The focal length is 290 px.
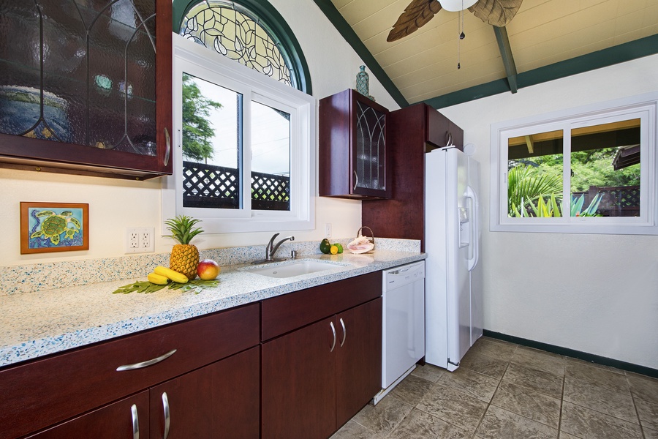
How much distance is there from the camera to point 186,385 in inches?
37.2

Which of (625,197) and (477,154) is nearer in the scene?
(625,197)

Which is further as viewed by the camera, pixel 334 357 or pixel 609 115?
pixel 609 115

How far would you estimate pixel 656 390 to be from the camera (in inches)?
82.5

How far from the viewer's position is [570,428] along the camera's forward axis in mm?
1707

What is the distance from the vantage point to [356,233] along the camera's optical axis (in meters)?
2.85

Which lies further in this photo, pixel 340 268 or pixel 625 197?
pixel 625 197

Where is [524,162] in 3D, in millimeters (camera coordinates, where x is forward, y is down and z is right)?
(2957, -589, 2006)

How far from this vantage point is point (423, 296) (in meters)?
2.39

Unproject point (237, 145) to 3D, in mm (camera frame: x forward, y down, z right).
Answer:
(1948, -502, -620)

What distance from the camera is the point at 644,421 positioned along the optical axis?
1768 millimetres

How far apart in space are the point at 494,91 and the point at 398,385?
9.72 feet

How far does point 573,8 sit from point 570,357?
289cm

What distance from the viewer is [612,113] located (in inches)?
99.0

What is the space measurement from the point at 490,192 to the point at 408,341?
73.5 inches

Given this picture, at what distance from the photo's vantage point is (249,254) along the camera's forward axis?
1854 millimetres

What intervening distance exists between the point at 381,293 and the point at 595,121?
101 inches

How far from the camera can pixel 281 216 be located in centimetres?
225

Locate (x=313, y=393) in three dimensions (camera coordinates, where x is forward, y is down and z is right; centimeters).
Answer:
(141, 85, -8)

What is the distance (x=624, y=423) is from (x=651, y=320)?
3.42 ft

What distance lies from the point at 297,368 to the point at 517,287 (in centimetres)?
257

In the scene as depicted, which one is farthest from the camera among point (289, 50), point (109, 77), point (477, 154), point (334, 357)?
point (477, 154)

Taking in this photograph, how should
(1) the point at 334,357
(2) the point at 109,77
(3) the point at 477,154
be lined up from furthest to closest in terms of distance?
(3) the point at 477,154
(1) the point at 334,357
(2) the point at 109,77
